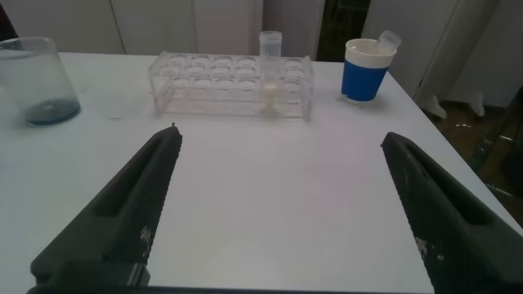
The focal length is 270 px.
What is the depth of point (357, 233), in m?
0.26
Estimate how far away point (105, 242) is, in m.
0.07
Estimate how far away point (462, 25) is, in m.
1.38
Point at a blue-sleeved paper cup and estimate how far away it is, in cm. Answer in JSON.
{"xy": [368, 64], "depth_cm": 40.5}
